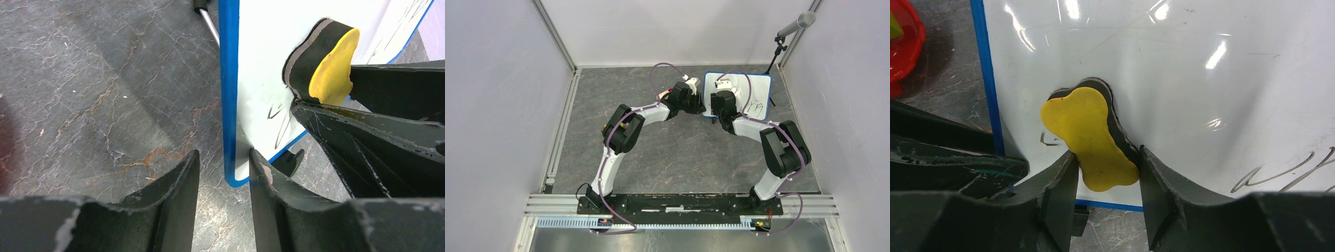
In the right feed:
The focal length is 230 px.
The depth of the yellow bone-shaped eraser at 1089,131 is 122 millimetres.
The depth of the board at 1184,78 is 123 millimetres.
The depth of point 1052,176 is 94 millimetres.
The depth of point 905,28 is 189 millimetres.
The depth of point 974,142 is 161 millimetres.
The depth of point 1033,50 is 119 millimetres.
